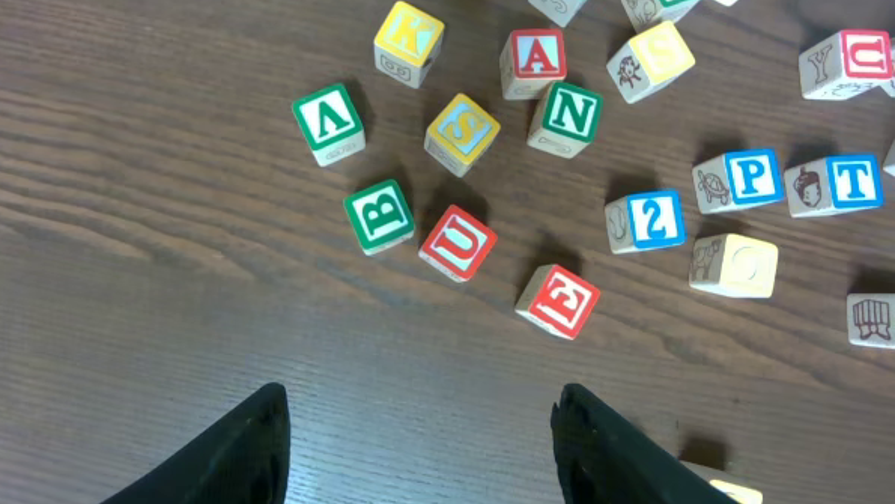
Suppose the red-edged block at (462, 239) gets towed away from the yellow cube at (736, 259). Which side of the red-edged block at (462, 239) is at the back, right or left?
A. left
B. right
B

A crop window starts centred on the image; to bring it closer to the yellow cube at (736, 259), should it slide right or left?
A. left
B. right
B

